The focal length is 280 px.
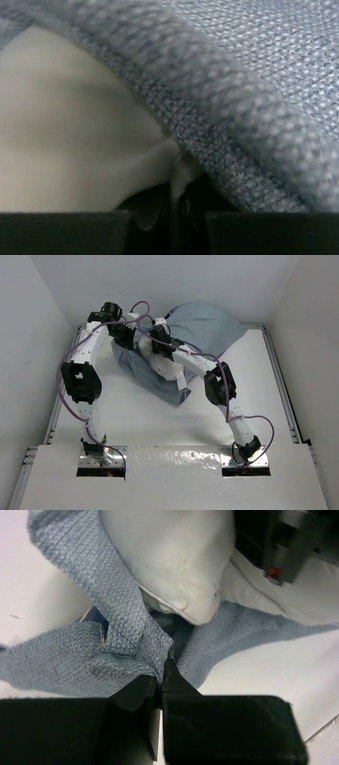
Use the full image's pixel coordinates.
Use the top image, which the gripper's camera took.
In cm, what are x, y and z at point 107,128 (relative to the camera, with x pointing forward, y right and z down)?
(11.5, -2.5, 0.0)

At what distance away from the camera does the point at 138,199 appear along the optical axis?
0.298 feet

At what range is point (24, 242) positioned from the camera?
0.033 metres

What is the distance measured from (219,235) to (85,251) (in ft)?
0.050

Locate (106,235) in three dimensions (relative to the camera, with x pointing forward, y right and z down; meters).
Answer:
(0.033, -0.007, 0.012)

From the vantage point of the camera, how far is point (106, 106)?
0.379 ft

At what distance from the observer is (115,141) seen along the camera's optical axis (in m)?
0.115

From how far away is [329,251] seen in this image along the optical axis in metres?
0.031

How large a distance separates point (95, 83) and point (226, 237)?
9.6 centimetres

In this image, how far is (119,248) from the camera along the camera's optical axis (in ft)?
0.107

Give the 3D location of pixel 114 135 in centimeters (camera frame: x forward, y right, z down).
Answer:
(11.5, -2.2, 0.3)

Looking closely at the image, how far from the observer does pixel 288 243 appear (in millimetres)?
31

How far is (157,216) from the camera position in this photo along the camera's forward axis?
0.075m

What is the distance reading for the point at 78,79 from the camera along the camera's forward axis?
0.115 meters
